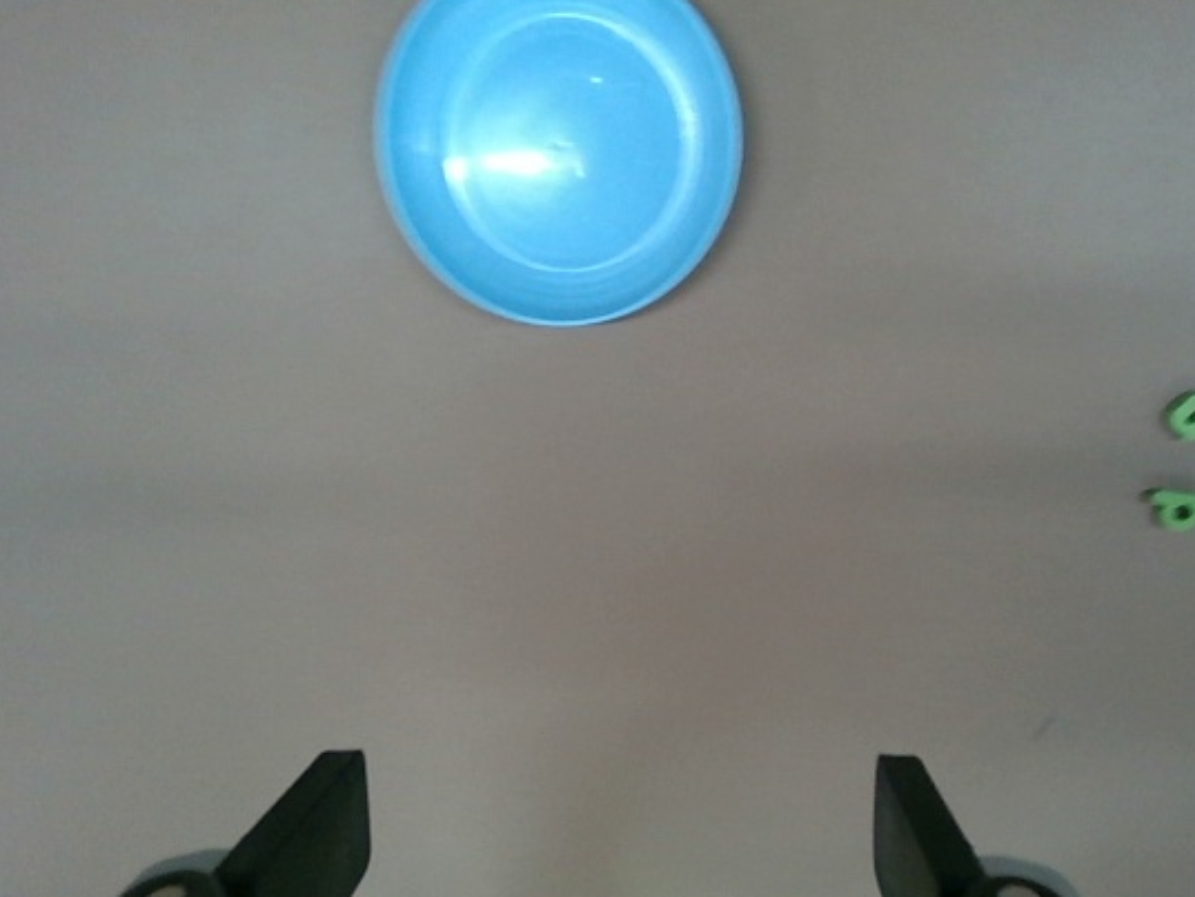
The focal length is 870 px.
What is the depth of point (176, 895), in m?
0.104
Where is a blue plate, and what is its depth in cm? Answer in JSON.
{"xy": [561, 112], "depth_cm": 48.8}
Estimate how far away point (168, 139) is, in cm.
50.6
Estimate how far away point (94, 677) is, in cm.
61.0
